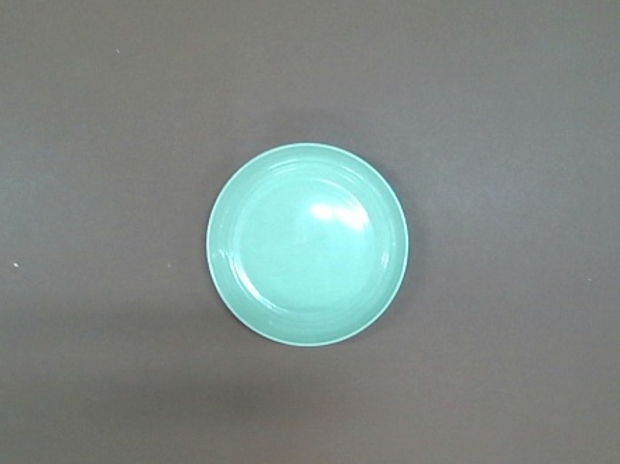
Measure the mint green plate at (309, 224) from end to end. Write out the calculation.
True span ≈ 20.0 cm
Endpoints: (307, 143), (307, 345)
Span in the image = 345 − 143 = 202 px
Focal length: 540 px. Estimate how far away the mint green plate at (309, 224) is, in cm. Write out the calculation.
Distance from the camera = focal length × true span ÷ span in the image = 540 × 20.0 ÷ 202 = 53.5 cm
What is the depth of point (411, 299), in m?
0.563
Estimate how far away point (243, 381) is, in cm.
57.7
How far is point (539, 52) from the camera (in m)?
0.529
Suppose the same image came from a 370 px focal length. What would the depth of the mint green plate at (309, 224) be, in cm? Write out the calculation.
Distance from the camera = focal length × true span ÷ span in the image = 370 × 20.0 ÷ 202 = 36.6 cm
